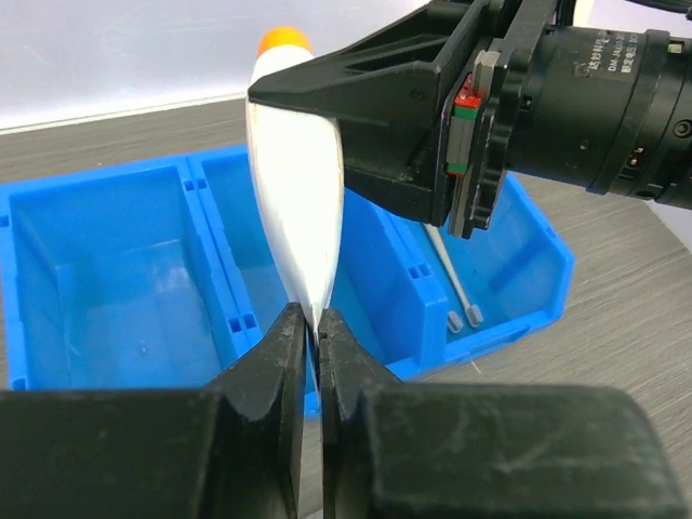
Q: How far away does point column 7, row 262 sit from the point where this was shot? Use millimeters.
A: 321 millimeters
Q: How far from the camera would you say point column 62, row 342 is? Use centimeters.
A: 39.3 centimeters
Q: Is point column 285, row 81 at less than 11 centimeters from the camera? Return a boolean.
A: False
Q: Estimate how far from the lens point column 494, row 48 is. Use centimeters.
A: 16.9 centimeters
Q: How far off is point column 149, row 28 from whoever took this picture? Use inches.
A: 20.4 inches
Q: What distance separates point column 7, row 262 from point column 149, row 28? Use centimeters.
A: 33.2 centimeters
